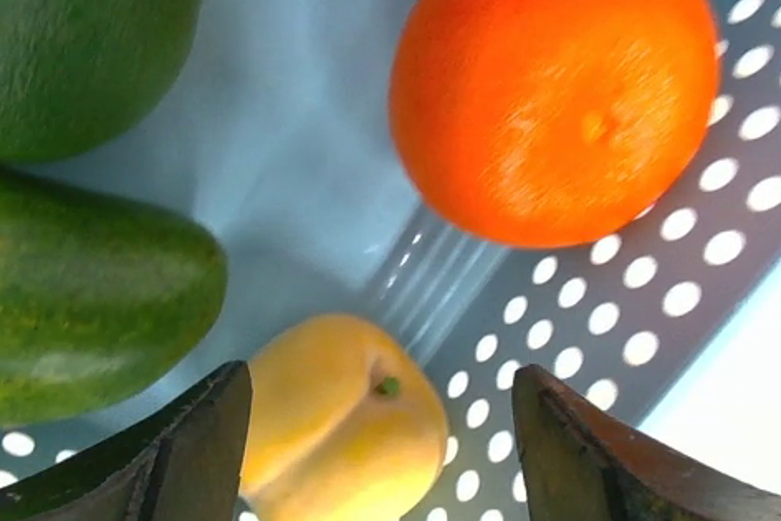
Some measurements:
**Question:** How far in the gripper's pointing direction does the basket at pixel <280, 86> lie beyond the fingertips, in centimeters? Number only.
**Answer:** 7

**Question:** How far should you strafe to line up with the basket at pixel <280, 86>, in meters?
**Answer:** 0.03 to the left

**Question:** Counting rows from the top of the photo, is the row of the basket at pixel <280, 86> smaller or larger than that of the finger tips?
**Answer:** smaller

